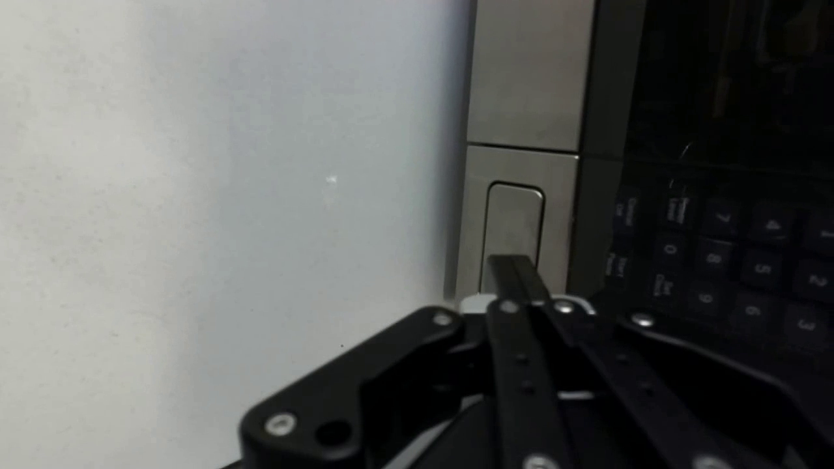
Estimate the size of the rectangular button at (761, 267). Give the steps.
Actual size ~ 1.2 cm
Opposite edges: (758, 286), (764, 251)
Size in the image = sqrt((764 - 758)**2 + (286 - 251)**2) = 36 px
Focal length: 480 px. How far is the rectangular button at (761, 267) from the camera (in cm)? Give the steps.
Distance = focal length * actual size / size in the image = 480 * 1.2 / 36 = 16.0 cm
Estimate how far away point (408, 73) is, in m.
0.242
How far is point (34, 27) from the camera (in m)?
0.137
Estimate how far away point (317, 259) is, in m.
0.225
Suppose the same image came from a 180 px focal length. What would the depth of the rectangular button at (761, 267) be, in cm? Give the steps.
Distance = focal length * actual size / size in the image = 180 * 1.2 / 36 = 6.0 cm
